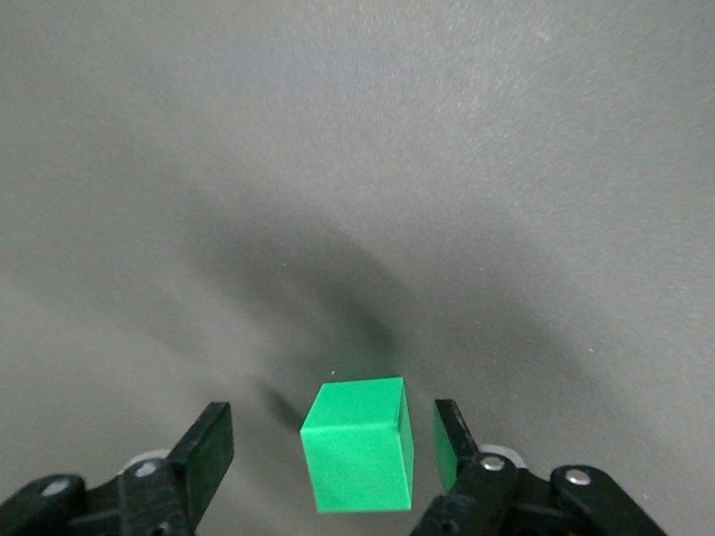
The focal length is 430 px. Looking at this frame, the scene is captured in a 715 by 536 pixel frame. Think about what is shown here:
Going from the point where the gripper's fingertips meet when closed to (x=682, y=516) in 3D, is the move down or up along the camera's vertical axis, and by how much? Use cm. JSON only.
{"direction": "down", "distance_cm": 3.2}

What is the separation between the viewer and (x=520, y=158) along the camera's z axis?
0.146 m

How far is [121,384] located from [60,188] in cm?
8.6

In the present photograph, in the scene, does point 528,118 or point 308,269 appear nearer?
point 528,118

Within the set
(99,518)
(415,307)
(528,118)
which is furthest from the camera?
(415,307)

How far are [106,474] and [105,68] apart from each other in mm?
177

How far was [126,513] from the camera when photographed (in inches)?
3.47

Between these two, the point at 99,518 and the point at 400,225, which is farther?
the point at 400,225

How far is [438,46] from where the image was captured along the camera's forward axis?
14.2cm

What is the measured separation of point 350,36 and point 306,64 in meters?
0.017

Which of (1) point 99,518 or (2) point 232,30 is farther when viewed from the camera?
(2) point 232,30

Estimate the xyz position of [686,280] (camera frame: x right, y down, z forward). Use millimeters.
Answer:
(112, 3, 147)

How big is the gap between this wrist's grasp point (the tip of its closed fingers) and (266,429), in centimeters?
3.6

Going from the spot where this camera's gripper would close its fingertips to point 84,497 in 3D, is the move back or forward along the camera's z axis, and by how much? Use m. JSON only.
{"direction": "back", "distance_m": 0.060}

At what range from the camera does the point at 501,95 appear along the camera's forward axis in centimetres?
14.2

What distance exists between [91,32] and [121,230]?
0.072 meters

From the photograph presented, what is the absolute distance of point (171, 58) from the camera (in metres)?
0.154

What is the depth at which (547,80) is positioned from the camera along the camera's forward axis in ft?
0.458

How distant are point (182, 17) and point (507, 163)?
0.124m

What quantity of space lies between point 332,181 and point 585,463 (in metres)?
0.146

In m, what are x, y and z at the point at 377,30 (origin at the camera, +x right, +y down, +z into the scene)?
(0.005, -0.081, 0.143)

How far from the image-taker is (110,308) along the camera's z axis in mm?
181

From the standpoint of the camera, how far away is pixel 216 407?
0.148 metres

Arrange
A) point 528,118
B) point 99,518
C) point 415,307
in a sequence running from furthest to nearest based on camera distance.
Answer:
point 415,307
point 528,118
point 99,518

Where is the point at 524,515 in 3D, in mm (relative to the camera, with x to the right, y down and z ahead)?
(39, 57, 101)

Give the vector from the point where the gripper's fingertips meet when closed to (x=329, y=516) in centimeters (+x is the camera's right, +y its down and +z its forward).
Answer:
(-0.4, 4.5, 2.5)

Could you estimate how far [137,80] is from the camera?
0.517 ft
